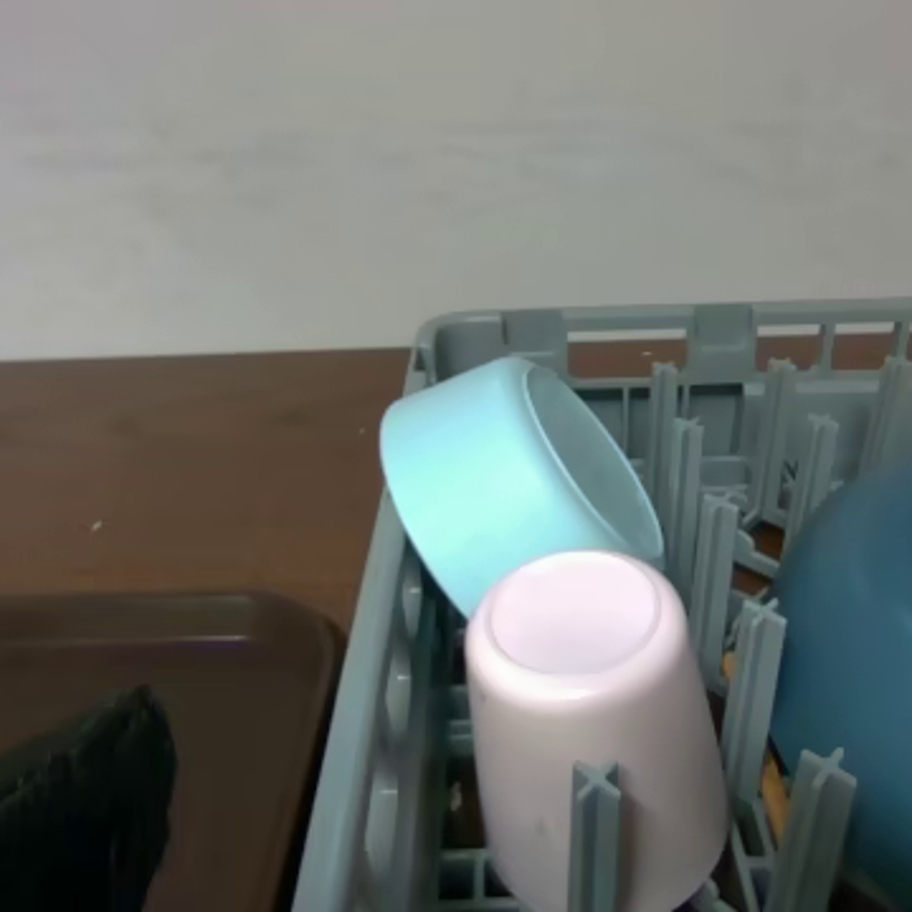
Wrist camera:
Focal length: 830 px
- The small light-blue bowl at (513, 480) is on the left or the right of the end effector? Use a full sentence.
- To line up with the small light-blue bowl at (513, 480), the gripper must shift left.
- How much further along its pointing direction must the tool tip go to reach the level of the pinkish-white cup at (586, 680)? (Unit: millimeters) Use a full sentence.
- Depth-wise, along the approach, the pinkish-white cup at (586, 680) lies in front of the fingers by 81 millimeters.
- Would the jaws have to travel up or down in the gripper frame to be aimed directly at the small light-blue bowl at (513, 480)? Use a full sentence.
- For pointing at the small light-blue bowl at (513, 480), the required vertical shift in the gripper's own frame is down.
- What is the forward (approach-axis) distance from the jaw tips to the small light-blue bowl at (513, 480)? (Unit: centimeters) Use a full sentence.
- Moving straight along its axis, the tool tip reaches the level of the small light-blue bowl at (513, 480) after 15.3 centimeters.
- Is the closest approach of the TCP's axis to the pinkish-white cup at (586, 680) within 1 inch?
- nope
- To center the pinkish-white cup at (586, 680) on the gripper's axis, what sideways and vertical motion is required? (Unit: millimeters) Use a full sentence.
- In the end effector's frame, pointing the fingers straight at the pinkish-white cup at (586, 680) calls for a shift of 8 millimeters right and 58 millimeters down.
